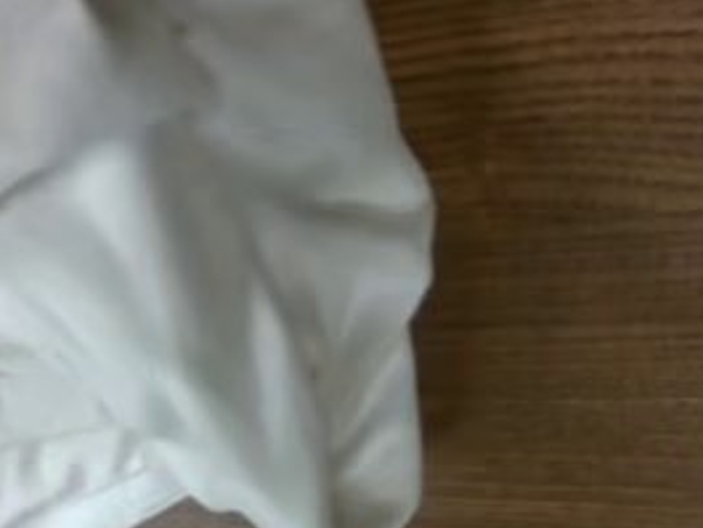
The surface at [545, 72] from the surface at [263, 80], distance? I need it in cm. Reply in plain English. Answer: Measured point to point, the surface at [545, 72] and the surface at [263, 80] are 5.3 cm apart.
what depth is the surface at [545, 72] at
I need it in cm. Reply in plain English. Answer: The distance between the camera and the surface at [545, 72] comes out to 16.7 cm.
Could you estimate how far the surface at [75, 19] is from the camera? I need it in cm. Reply in plain English. Answer: Seen from the camera, the surface at [75, 19] lies at a depth of 15.3 cm.
What distance is there between the surface at [645, 500] and the surface at [75, 19]? I need it in cm. Reply in plain English. Answer: The straight-line distance between the surface at [645, 500] and the surface at [75, 19] is 15.8 cm.
